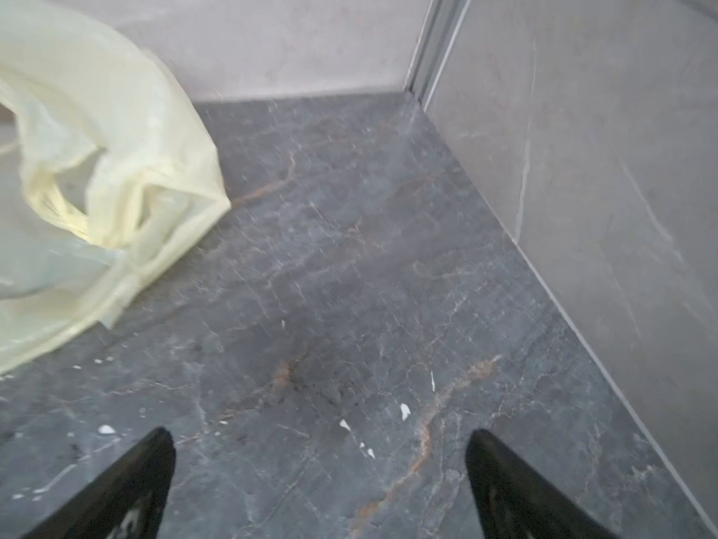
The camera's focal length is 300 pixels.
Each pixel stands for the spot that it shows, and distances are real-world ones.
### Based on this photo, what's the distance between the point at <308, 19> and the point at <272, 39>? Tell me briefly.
Just about 2.0 in.

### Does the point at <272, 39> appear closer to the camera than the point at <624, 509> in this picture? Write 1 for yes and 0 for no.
0

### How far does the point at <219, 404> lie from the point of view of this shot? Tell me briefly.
I'd estimate 8.1 in.

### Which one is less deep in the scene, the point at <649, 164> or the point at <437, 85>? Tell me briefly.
The point at <649, 164>.

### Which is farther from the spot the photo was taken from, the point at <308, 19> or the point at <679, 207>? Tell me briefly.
The point at <308, 19> is the more distant one.

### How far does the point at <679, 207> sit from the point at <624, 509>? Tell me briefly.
It comes to 8.8 in.

